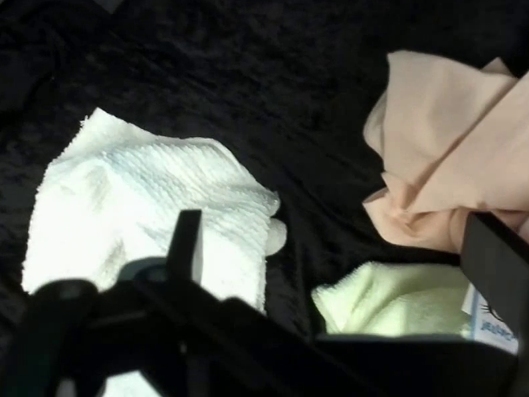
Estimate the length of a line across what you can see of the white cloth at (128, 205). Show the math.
Actual size ≈ 15.7 cm
Endpoints: (37, 198), (271, 216)
Apparent size = sqrt((271 - 37)^2 + (216 - 198)^2) = 235 px
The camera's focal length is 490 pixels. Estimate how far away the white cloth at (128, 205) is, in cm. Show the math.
Depth = focal length * actual size / apparent size = 490 * 15.7 / 235 = 32.7 cm
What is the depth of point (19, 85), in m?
1.244
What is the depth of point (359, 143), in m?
0.315
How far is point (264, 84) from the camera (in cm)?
31.4
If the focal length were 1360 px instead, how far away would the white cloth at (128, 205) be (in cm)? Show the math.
Depth = focal length * actual size / apparent size = 1360 * 15.7 / 235 = 90.9 cm
